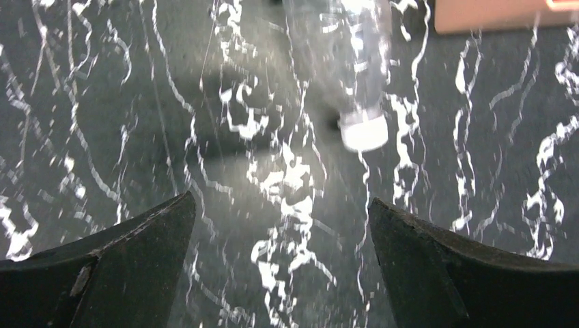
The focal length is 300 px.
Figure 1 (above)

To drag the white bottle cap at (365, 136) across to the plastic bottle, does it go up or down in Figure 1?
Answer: Up.
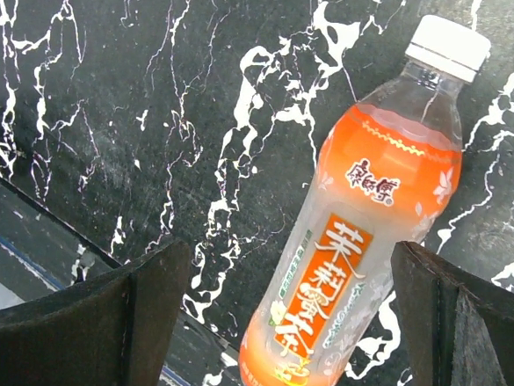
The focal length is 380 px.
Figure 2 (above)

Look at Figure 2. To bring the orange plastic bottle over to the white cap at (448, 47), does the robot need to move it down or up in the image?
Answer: Up.
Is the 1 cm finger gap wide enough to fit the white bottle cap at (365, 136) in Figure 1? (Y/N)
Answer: N.
